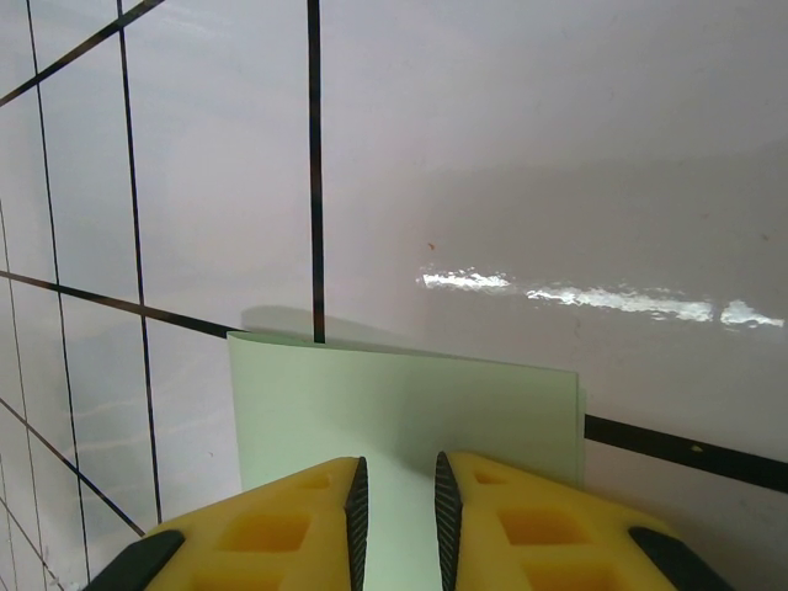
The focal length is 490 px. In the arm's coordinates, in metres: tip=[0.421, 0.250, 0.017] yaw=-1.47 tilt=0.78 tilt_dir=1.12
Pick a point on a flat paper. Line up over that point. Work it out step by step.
Flat paper: pixel (394, 393)
Going straight down, the gripper lands at: (426, 468)
Offset right in the picture ~ -0.008 m
Offset up in the picture ~ 0.015 m
Picture right, in the arm's axes = (cos(yaw), sin(yaw)) = (cos(-1.47), sin(-1.47)) = (0.101, -0.995)
Picture up, in the arm's axes = (-sin(yaw), cos(yaw)) = (0.995, 0.101)
Move = offset right * picture right + offset up * picture up = -0.008 * (0.101, -0.995) + 0.015 * (0.995, 0.101) = (0.014, 0.009) m
Target = tip + move = (0.421, 0.250) + (0.014, 0.009) = (0.435, 0.259) m
Length of the move = sqrt(0.014**2 + 0.009**2) = 0.017 m
Lined up before the move (within 0.02 m)? 0.017 < 0.02, so yes
